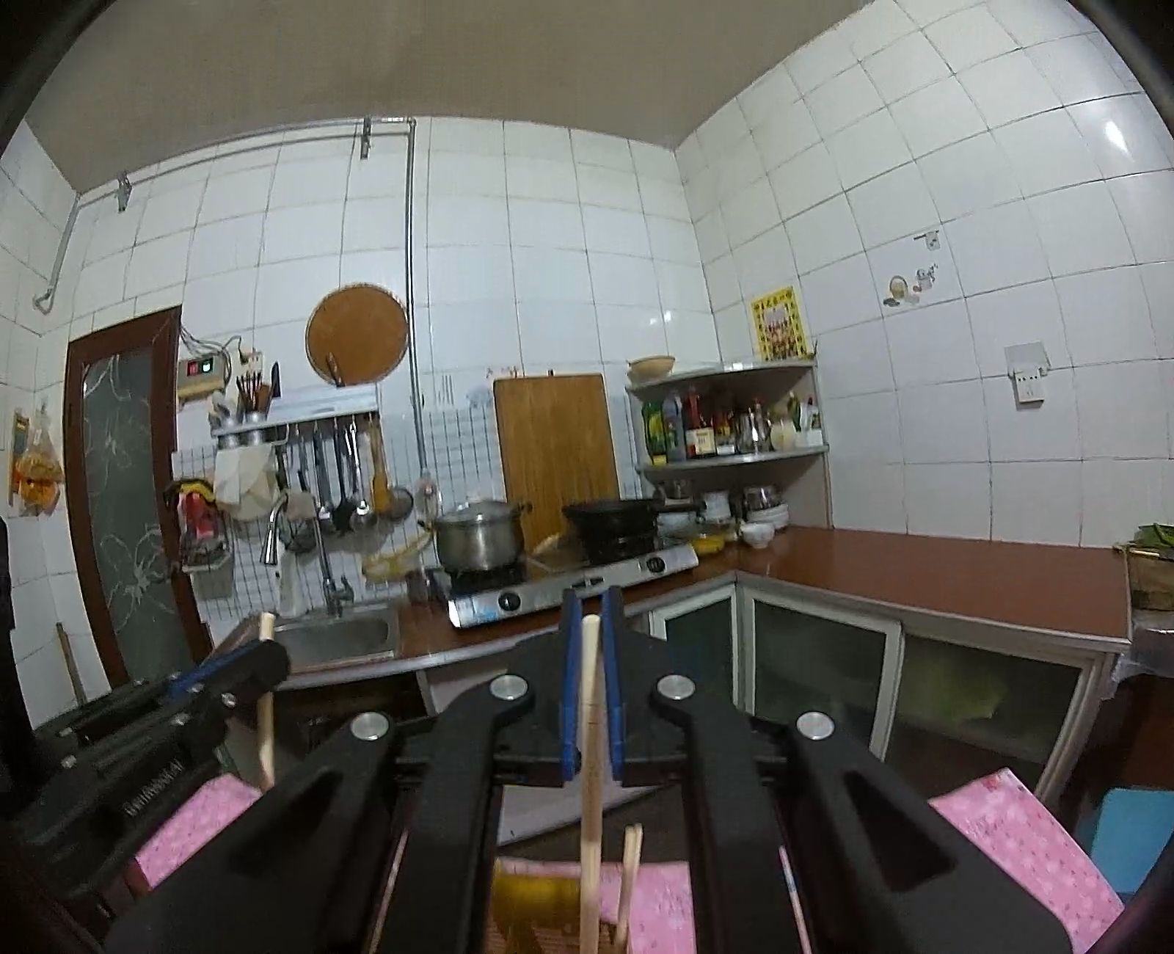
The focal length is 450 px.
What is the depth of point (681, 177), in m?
1.963
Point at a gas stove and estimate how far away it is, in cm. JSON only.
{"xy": [527, 588], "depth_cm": 108.3}
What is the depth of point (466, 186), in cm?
150.0
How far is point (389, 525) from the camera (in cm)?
139.2
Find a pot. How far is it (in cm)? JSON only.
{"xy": [478, 538], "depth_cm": 114.7}
